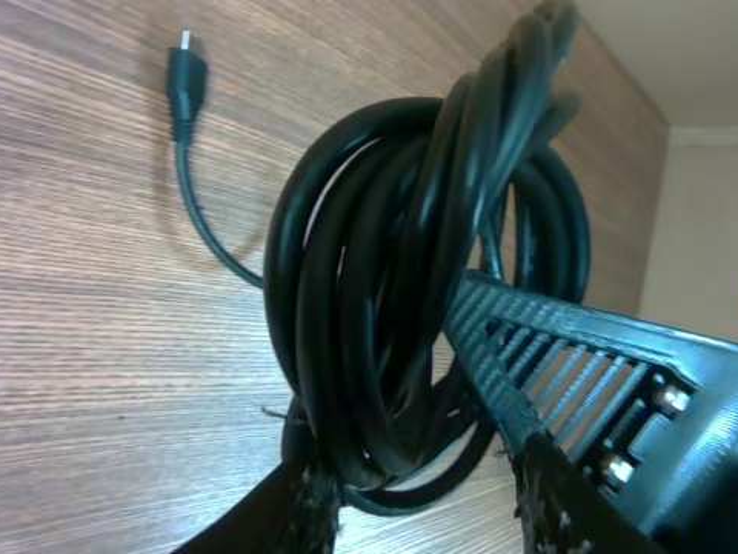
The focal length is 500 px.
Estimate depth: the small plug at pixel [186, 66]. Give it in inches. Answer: 9.6 inches.
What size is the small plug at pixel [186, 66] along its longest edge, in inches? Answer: Roughly 2.2 inches.
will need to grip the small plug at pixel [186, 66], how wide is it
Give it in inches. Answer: 0.7 inches, roughly.
